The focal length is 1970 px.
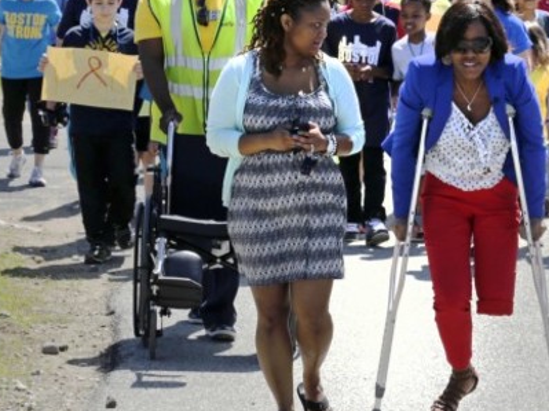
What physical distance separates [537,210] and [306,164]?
1.04 metres

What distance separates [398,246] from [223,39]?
2.09 meters

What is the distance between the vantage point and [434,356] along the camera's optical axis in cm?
974

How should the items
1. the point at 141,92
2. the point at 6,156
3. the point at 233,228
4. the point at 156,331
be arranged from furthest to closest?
the point at 6,156, the point at 141,92, the point at 156,331, the point at 233,228

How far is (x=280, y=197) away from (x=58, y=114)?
22.3 feet

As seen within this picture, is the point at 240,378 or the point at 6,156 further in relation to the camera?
the point at 6,156

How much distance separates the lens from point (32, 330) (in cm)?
1067

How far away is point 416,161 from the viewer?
8421 millimetres

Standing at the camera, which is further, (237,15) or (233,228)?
(237,15)

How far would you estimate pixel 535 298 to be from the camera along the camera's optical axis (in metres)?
11.3

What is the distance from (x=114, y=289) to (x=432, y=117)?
399 cm

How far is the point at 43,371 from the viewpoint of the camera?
9627 mm

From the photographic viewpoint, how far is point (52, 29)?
1626cm

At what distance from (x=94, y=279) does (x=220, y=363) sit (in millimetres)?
2687

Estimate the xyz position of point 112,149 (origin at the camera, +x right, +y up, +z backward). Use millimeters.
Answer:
(-1061, 369, -12890)

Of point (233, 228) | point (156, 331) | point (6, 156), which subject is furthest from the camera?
point (6, 156)

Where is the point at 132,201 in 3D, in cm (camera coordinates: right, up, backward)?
(-93, 3, -1301)

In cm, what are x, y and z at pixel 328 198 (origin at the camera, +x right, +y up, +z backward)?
(22, 3, -821)

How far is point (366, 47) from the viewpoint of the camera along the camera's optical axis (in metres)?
13.5

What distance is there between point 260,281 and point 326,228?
356 millimetres

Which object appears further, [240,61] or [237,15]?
[237,15]

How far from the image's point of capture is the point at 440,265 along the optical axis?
8437 millimetres

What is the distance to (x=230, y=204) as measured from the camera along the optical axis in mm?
8292
